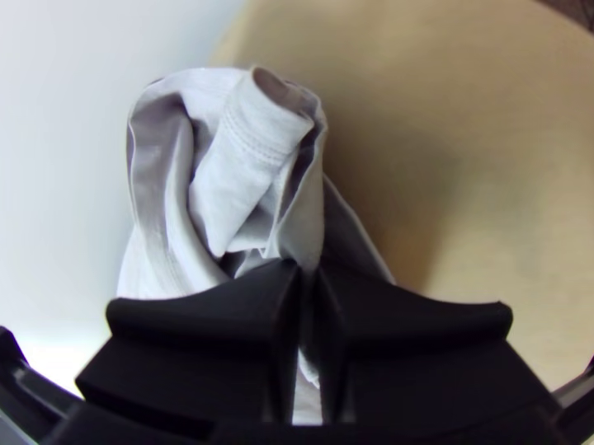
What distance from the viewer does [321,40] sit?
0.134 metres

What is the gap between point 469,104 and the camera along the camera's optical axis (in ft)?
0.283

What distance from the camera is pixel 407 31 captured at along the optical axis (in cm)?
10.0

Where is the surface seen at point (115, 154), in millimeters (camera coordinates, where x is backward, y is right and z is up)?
(-276, -214, 73)

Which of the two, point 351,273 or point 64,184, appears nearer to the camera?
point 351,273

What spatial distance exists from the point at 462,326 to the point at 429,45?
11.3 cm

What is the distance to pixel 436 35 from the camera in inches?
3.60

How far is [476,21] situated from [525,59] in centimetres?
2.8

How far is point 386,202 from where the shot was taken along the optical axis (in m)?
0.112

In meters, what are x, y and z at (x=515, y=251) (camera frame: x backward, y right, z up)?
(-0.078, 0.076, -0.013)

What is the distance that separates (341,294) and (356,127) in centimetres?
8.5

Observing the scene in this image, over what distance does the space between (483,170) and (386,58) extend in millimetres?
68

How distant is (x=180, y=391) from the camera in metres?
0.032

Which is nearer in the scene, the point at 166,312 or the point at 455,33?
the point at 166,312

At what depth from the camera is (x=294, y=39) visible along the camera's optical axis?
0.147m

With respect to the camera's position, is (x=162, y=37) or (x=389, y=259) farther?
(x=162, y=37)

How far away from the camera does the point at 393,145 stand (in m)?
0.109

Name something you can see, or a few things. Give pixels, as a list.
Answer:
- stitched hem (252, 140)
